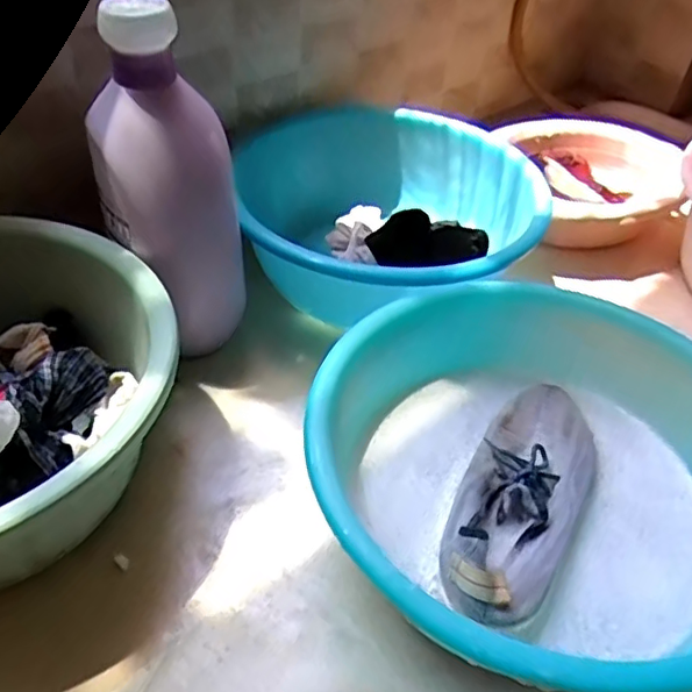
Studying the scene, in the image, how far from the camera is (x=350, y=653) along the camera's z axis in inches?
20.35

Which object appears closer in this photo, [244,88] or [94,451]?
[94,451]

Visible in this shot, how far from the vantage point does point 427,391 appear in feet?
2.186

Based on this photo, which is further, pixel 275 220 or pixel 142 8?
pixel 275 220

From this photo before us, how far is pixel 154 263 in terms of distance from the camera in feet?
2.082

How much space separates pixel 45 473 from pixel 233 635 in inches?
7.66

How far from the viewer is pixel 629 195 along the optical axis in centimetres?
95.2

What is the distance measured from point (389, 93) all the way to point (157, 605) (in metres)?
0.725

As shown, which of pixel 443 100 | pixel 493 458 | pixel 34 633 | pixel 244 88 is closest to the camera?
pixel 34 633

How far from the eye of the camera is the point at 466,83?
115.0 centimetres

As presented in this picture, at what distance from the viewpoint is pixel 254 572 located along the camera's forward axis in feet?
1.836

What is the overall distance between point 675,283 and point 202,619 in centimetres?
70.8

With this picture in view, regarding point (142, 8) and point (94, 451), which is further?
point (142, 8)

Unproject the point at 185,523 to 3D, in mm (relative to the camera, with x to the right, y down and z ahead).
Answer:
(-143, 158, 592)

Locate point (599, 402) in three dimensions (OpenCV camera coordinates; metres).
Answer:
(0.249, 0.056, 0.668)

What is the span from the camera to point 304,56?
2.835 feet

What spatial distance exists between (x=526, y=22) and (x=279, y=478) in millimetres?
855

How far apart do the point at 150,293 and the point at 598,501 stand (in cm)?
43.0

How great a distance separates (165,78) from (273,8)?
0.905ft

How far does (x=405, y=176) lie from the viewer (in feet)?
3.156

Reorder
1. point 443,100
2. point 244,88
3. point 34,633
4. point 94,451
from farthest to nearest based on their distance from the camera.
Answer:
point 443,100, point 244,88, point 34,633, point 94,451

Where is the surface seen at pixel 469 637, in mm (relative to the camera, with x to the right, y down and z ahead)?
(75, 179, 408)

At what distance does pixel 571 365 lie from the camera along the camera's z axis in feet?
2.198
